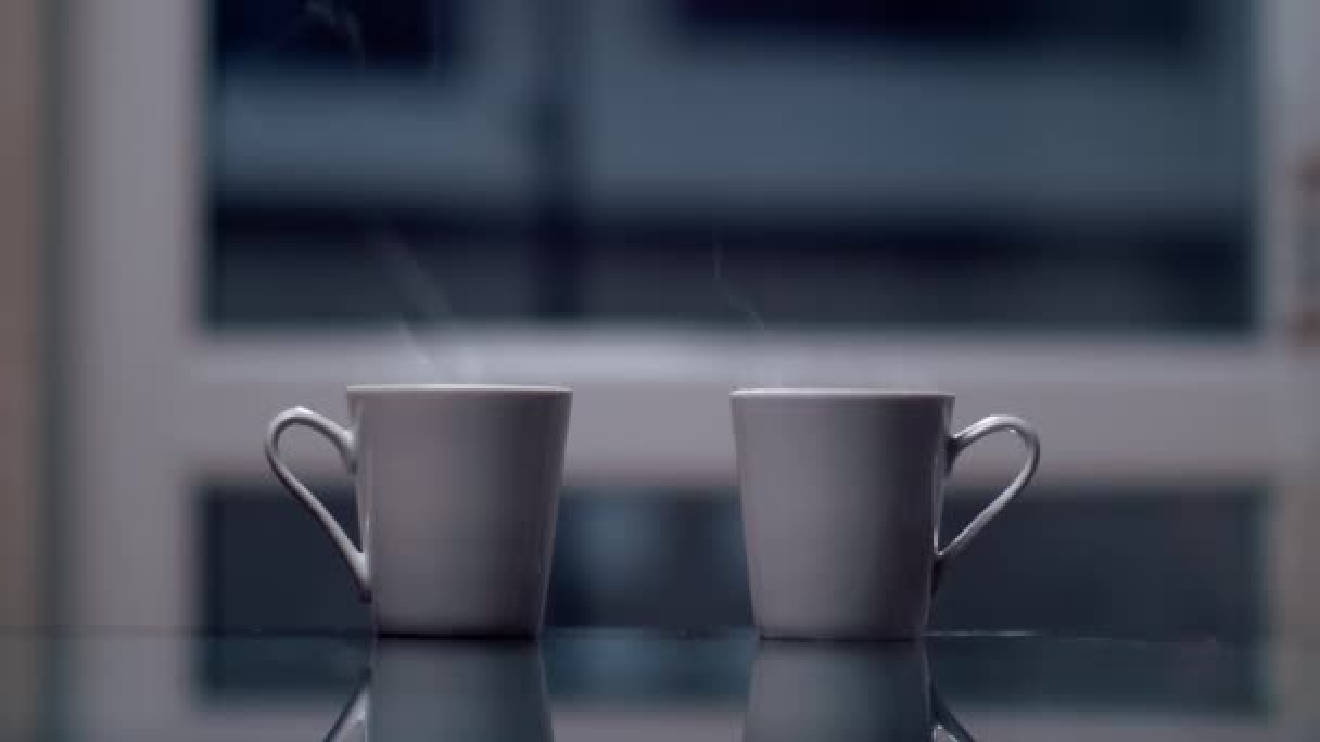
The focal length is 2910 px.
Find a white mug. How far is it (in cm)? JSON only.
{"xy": [446, 502], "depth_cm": 110.0}
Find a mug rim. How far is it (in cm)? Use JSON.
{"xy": [457, 389], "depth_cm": 109.2}
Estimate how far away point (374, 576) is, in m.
1.122
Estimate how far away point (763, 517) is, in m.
1.107
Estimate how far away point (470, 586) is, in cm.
110.5
